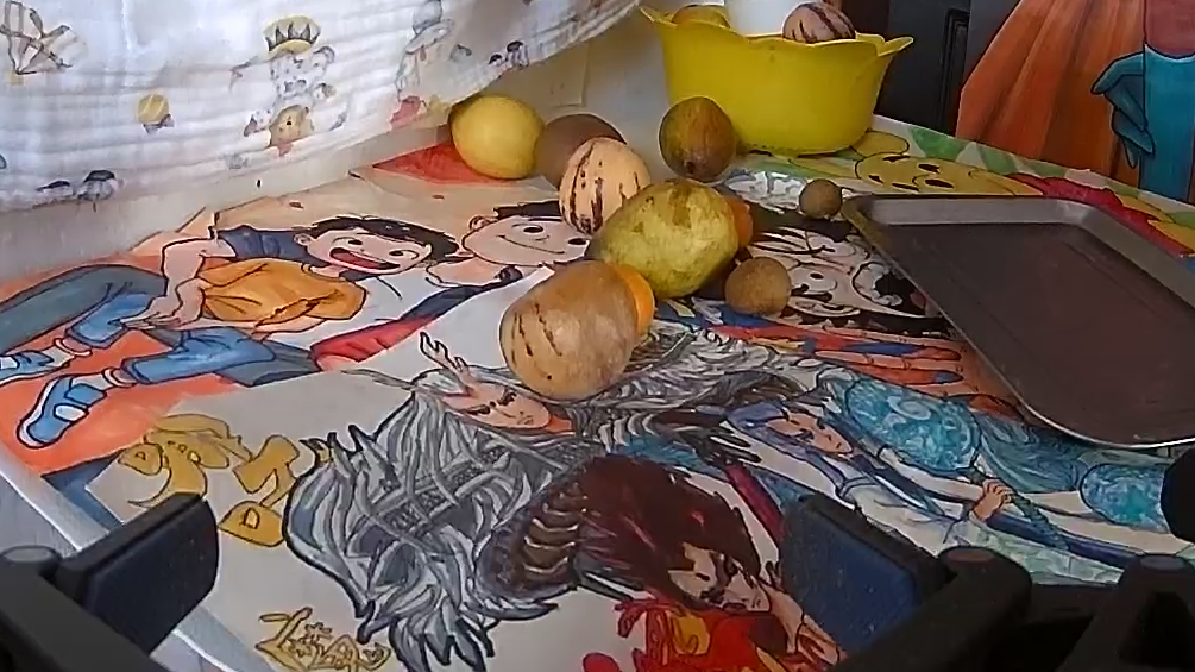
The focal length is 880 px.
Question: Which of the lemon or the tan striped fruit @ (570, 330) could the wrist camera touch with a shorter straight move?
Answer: the tan striped fruit

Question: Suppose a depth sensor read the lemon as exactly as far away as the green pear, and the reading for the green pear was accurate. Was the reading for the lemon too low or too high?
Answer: too low

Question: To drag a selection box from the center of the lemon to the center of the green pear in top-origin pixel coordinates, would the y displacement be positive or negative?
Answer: positive

